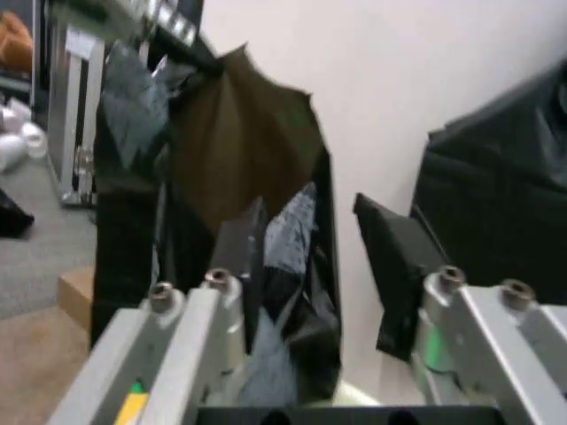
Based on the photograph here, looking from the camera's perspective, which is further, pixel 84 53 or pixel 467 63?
pixel 84 53

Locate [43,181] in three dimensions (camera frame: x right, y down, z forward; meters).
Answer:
(-0.965, -0.096, 1.161)

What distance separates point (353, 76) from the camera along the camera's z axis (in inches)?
20.32

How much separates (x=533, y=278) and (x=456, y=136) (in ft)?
0.53

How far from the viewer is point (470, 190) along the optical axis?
1.264ft

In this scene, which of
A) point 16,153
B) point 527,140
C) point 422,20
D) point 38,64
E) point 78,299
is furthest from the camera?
point 38,64

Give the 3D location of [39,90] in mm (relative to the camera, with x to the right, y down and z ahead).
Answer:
(-1356, -516, 1602)

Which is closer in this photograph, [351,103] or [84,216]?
[351,103]

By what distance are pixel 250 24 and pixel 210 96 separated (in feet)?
1.56

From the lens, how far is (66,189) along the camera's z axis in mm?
1030

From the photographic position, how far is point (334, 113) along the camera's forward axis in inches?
21.22

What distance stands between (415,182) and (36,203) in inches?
46.83

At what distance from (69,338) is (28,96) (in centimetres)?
159.8

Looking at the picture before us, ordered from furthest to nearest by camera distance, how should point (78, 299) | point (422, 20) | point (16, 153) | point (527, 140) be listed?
1. point (16, 153)
2. point (78, 299)
3. point (422, 20)
4. point (527, 140)

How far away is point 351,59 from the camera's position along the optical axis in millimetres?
519

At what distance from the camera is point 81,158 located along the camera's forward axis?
1027mm

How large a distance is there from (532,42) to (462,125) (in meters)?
0.11

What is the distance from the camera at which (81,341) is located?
56.7 cm

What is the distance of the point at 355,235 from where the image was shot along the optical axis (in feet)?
1.70

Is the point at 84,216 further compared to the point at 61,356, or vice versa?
the point at 84,216

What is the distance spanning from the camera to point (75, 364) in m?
0.52

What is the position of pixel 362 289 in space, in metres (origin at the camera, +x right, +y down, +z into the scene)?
(0.145, 0.102, 0.511)

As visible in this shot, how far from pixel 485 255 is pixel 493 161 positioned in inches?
3.65
